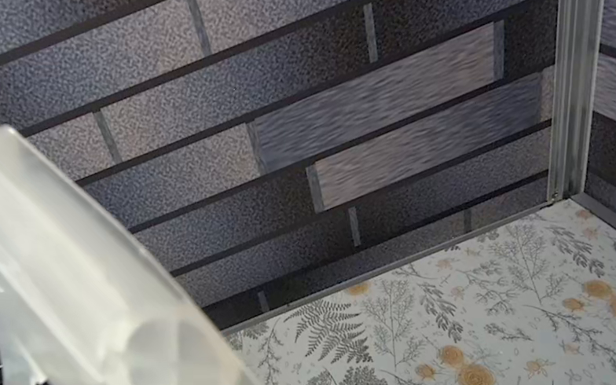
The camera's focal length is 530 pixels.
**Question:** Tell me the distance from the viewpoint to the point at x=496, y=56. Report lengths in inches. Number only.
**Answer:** 31.2

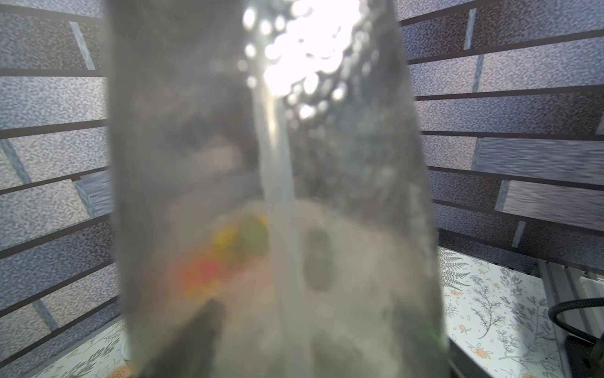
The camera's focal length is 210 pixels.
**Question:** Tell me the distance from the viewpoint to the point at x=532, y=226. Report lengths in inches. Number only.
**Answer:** 20.0

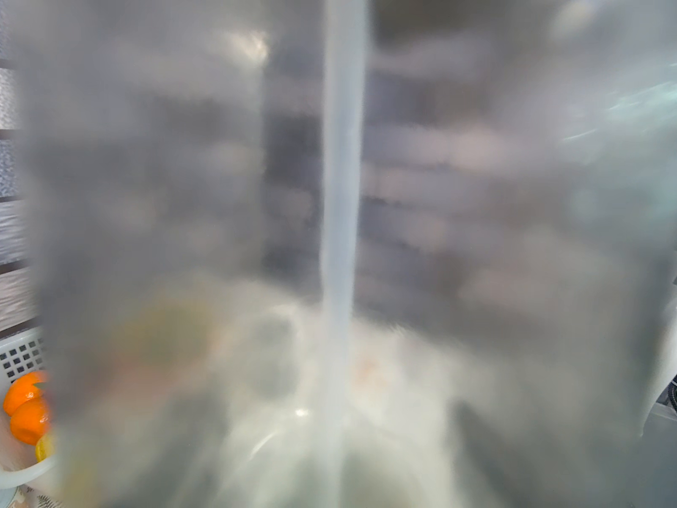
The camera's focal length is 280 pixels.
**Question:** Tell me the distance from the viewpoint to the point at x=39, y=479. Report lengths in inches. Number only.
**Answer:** 11.6

